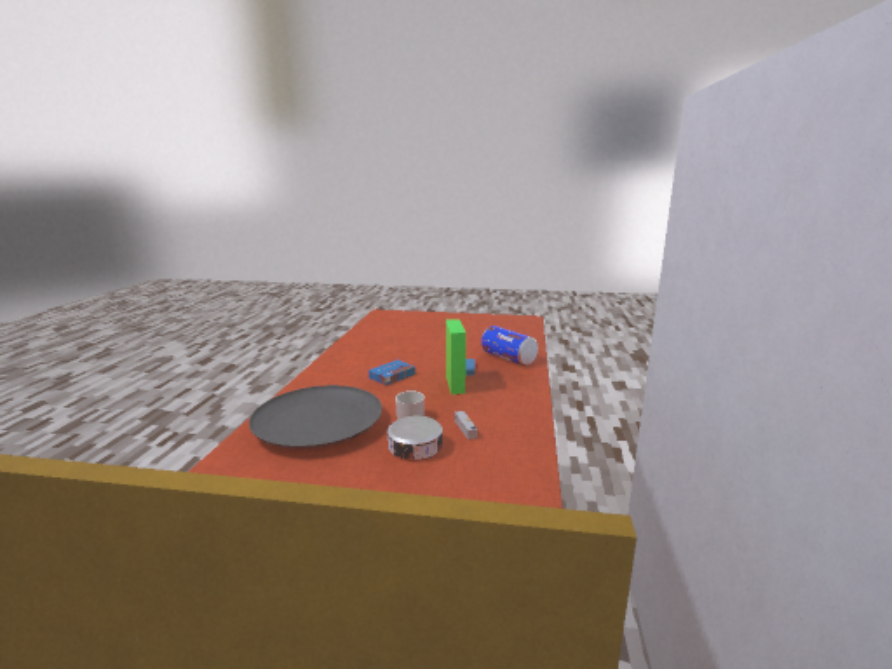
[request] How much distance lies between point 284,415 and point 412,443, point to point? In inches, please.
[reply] 11 inches
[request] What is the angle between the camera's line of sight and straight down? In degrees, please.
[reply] 72°
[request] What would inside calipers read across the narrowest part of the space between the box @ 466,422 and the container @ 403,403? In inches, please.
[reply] 2 inches
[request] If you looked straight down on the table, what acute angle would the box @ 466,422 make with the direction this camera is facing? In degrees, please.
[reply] 18°
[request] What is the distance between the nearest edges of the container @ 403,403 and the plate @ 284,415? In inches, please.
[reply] 1 inch
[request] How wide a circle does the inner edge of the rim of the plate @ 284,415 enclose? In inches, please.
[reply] 8 inches
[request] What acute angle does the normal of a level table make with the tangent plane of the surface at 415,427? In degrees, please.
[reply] 90°
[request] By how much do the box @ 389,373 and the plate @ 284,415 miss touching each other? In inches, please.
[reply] 3 inches
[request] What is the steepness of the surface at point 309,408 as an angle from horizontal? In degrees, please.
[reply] 2°
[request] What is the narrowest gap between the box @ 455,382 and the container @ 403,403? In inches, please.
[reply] 4 inches
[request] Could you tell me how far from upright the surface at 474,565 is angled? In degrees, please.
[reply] 0°
